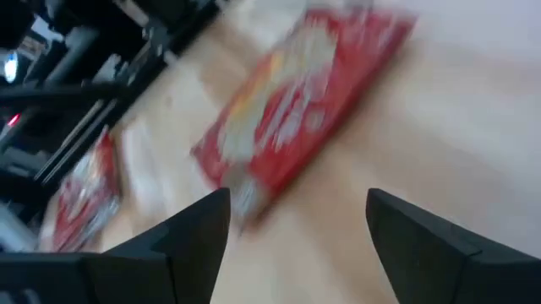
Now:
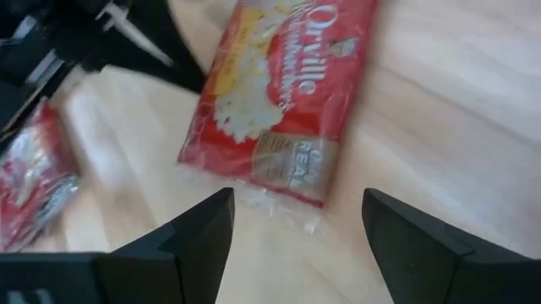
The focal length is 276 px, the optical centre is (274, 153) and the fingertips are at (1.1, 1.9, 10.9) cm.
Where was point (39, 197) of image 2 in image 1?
[87, 213]
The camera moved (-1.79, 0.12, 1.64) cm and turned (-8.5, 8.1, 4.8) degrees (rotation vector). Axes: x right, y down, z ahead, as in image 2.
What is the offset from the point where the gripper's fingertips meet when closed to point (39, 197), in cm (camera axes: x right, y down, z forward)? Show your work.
In image 1: (87, 213)
Lens distortion: small
With the camera's turn undone = (87, 213) rotated by (8.5, -8.1, -4.8) degrees = (35, 194)
Disparity in x = 35 - 39 = -4 px, too small to triangulate
Estimated depth ≈ 24.3 cm
Right of the camera ≈ -21.1 cm
Down from the camera ≈ 3.9 cm
From the fingertips = (right, down, depth) - fingertips = (-21.1, 3.9, 24.3) - (1.1, 1.9, 10.9) = (-22.2, 2.0, 13.4) cm
Between the fingers? no
